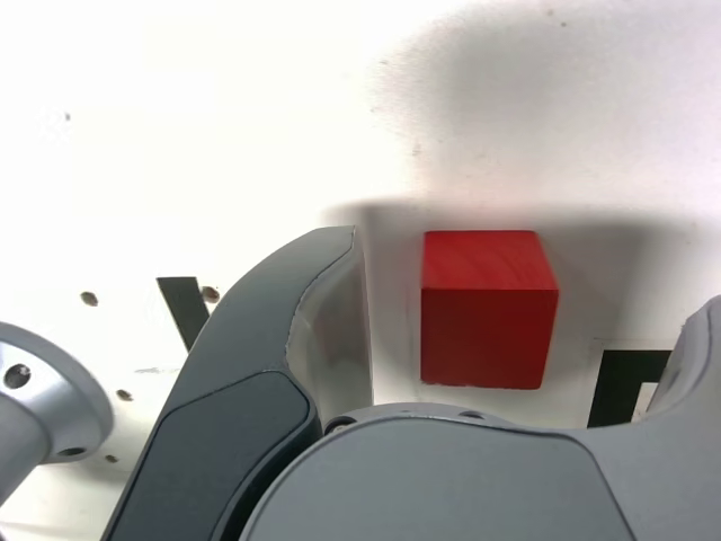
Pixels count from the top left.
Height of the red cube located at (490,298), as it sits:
4 cm
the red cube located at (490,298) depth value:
13 cm
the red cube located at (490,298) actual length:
5 cm
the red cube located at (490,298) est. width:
4 cm
